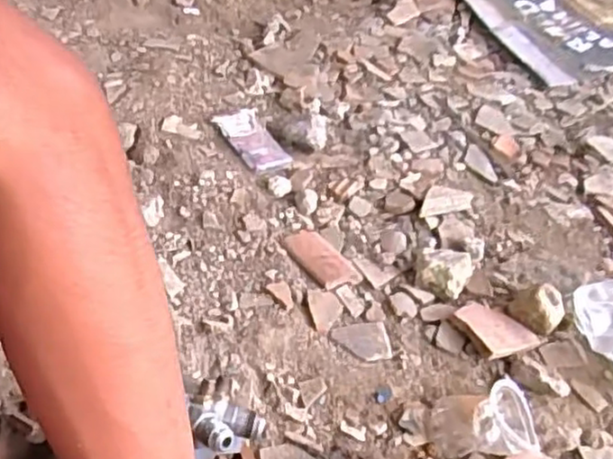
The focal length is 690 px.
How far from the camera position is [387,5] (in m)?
1.257

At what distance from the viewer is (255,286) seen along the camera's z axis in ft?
2.508

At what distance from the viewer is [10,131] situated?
0.726ft

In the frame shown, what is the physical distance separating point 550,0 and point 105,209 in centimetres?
127.6

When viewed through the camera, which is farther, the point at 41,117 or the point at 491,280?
the point at 491,280

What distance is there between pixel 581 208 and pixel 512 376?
0.322 m

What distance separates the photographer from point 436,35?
1.212m

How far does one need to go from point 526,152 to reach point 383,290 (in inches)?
14.10

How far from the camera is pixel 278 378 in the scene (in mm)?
695

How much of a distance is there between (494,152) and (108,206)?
838 millimetres

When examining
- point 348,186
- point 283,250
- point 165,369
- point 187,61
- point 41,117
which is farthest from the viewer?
point 187,61

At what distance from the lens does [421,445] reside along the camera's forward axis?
2.198ft

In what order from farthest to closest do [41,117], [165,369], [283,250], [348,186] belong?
[348,186]
[283,250]
[165,369]
[41,117]

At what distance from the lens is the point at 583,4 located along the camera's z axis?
1.358 m

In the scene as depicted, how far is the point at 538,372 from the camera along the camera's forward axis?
727 millimetres

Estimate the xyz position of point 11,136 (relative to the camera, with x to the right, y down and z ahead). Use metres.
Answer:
(-0.099, -0.031, 0.222)

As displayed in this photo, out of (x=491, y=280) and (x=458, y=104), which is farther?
(x=458, y=104)

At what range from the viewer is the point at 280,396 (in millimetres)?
680

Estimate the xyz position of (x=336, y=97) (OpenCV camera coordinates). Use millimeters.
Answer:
(40, -195, 1056)

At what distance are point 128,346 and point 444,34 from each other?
106.6cm

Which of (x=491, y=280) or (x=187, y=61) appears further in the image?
(x=187, y=61)

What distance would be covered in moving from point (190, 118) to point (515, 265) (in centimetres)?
46.3

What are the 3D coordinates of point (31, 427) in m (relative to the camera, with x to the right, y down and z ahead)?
(-0.189, 0.136, 0.445)
